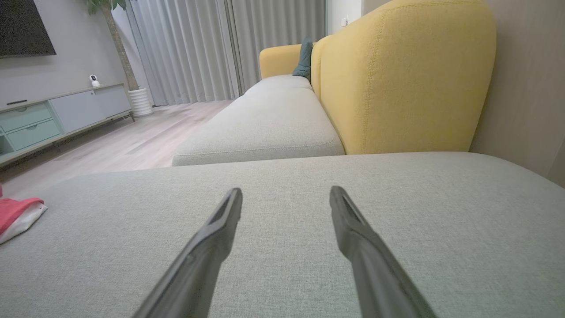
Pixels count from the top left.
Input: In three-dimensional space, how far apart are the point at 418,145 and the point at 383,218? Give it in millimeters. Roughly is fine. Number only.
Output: 381
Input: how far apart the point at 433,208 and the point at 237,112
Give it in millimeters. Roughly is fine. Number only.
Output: 856
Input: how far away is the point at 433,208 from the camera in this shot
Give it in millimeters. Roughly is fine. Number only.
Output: 281
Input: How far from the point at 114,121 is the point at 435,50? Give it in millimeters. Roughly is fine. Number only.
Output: 3768
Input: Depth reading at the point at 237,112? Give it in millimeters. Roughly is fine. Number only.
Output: 964
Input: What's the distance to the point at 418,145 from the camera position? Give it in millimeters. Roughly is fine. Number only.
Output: 552
